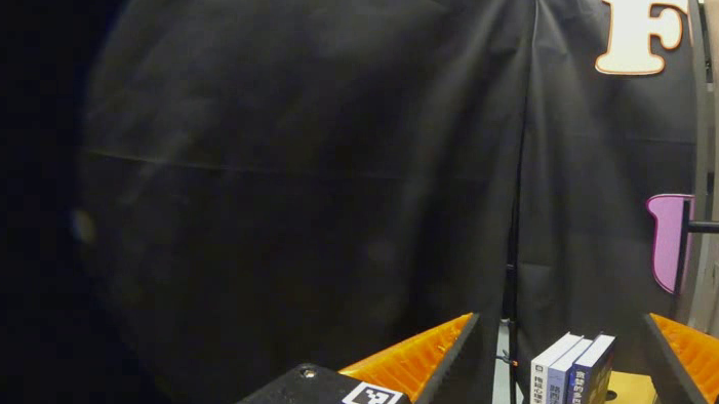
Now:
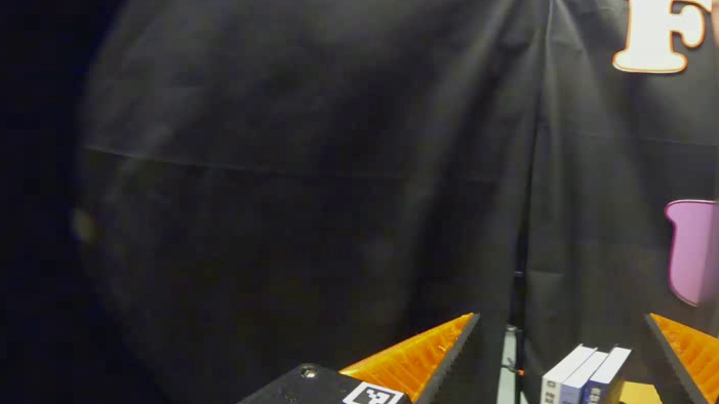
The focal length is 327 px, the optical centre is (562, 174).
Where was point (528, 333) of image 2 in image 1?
[521, 325]
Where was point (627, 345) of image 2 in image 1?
[612, 333]
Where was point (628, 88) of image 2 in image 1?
[610, 90]
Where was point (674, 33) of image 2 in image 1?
[653, 36]
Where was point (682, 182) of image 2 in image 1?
[662, 177]
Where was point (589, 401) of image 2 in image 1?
[574, 385]
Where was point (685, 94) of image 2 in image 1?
[664, 95]
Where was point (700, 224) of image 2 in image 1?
[676, 216]
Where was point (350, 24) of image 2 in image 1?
[348, 38]
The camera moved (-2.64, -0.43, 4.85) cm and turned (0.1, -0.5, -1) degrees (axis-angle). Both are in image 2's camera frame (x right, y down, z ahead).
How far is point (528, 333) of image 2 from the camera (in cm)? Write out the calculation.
In image 1: (521, 325)
Lens distortion: too large to triangulate
Depth by eye ~ 79.6 cm
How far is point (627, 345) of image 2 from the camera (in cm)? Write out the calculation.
In image 1: (612, 333)
Lens distortion: too large to triangulate
Depth by eye ~ 74.9 cm
